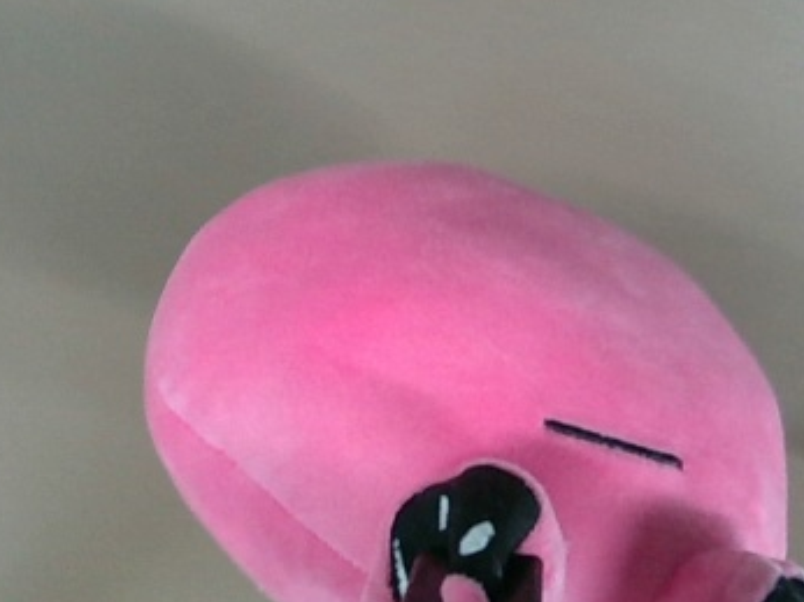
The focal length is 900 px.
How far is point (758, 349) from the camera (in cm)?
58.3
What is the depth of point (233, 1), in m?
0.473
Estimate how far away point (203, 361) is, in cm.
20.8
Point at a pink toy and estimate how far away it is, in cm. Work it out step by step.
Pixel: (410, 359)
Opposite edges: (150, 348), (784, 492)
Size in the image = sqrt((784 - 150)^2 + (492 - 348)^2) = 650 px
True size: about 15.8 cm
Depth = focal length * true size / size in the image = 900 * 15.8 / 650 = 21.9 cm
